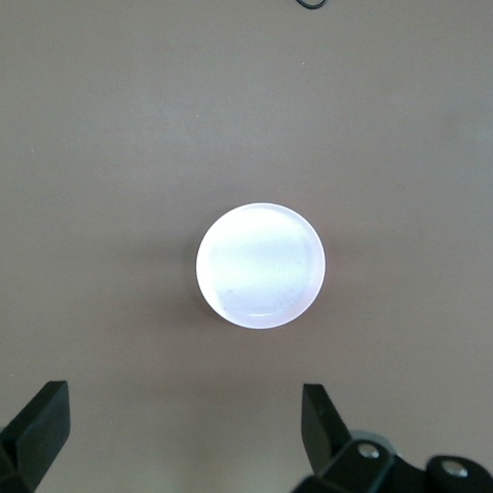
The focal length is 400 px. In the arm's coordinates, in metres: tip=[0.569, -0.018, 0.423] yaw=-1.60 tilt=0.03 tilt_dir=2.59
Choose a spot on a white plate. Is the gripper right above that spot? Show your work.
White plate: at (261, 264)
Spot straight below the gripper: (209, 248)
Offset right in the picture ≈ 0.077 m
Offset up in the picture ≈ -0.026 m
Picture right, in the arm's axes = (cos(yaw), sin(yaw)) = (cos(-1.60), sin(-1.60)) = (-0.029, -1.000)
Picture up, in the arm's axes = (-sin(yaw), cos(yaw)) = (1.000, -0.029)
Move = offset right * picture right + offset up * picture up = 0.077 * (-0.029, -1.000) + (-0.026) * (1.000, -0.029) = (-0.028, -0.076) m
Goal = tip + move = (0.569, -0.018) + (-0.028, -0.076) = (0.541, -0.094) m
Length of the move = sqrt((-0.028)^2 + (-0.076)^2) = 0.081 m
Lined up (within 0.02 m)? 0.081 >= 0.02, so no
